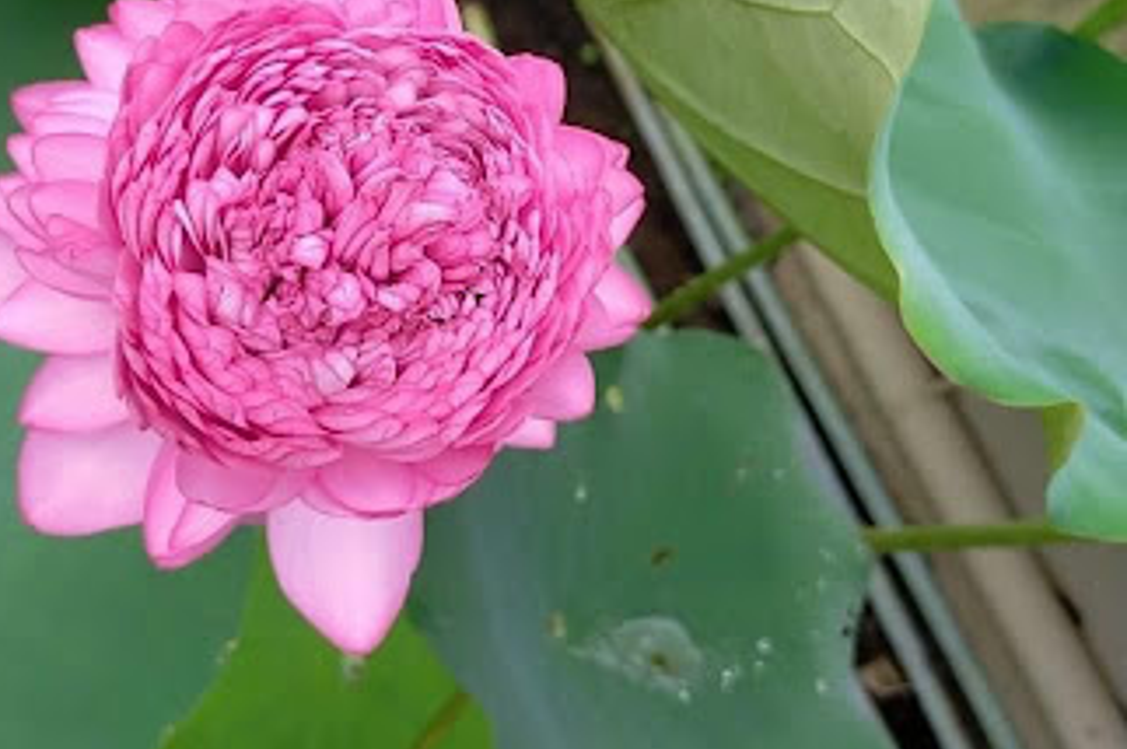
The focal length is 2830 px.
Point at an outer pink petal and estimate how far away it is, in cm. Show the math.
Position in the image: (344, 568)
Opposite edges: (267, 526), (404, 600)
Size in pixels = √((404 − 267)² + (600 − 526)²) = 156 px
Actual size ≈ 3.6 cm
Distance from the camera = focal length × actual size ÷ size in pixels = 2830 × 3.6 ÷ 156 = 65.3 cm
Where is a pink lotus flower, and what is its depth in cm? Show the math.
Position in the image: (295, 267)
Opposite edges: (22, 449), (561, 113)
Size in pixels = √((561 − 22)² + (449 − 113)²) = 635 px
Actual size ≈ 14.4 cm
Distance from the camera = focal length × actual size ÷ size in pixels = 2830 × 14.4 ÷ 635 = 64.2 cm
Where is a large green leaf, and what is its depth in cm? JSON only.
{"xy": [666, 649], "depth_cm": 91.1}
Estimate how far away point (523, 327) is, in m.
0.632
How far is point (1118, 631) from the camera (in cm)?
106.5
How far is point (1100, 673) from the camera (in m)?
1.094
